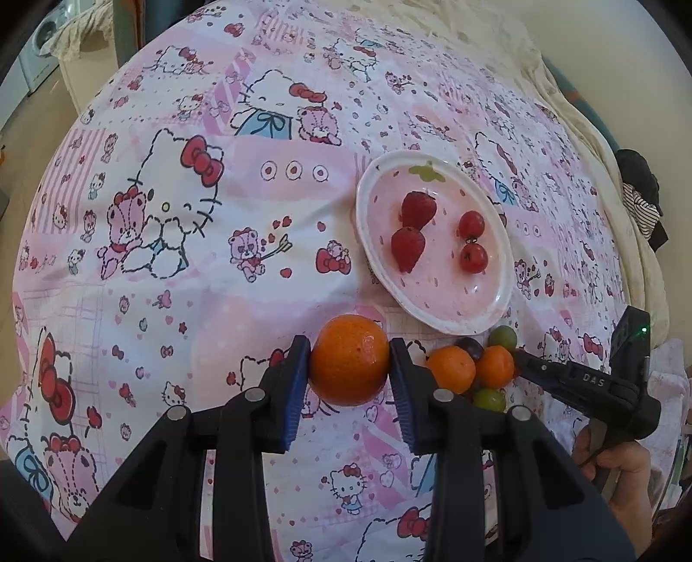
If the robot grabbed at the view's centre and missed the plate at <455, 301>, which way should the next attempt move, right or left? right
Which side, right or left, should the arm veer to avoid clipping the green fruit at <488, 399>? left
